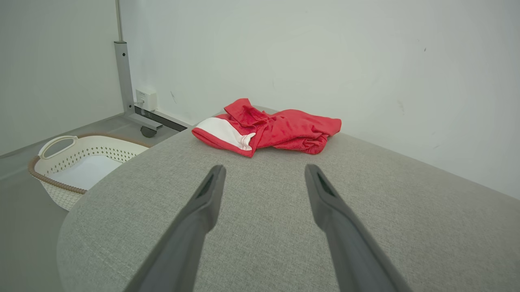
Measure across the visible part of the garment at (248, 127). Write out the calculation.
Actual size ≈ 21.7 cm
Edge pixels: (206, 118), (325, 145)
Size in pixels = √((325 - 206)² + (145 - 118)²) = 122 px
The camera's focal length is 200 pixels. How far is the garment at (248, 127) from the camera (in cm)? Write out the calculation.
Distance = focal length × actual size / size in pixels = 200 × 21.7 / 122 = 35.6 cm
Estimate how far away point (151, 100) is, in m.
1.001
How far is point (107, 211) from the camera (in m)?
0.220
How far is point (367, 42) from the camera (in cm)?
58.9
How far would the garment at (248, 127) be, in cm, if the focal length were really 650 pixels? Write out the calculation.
Distance = focal length × actual size / size in pixels = 650 × 21.7 / 122 = 115.6 cm
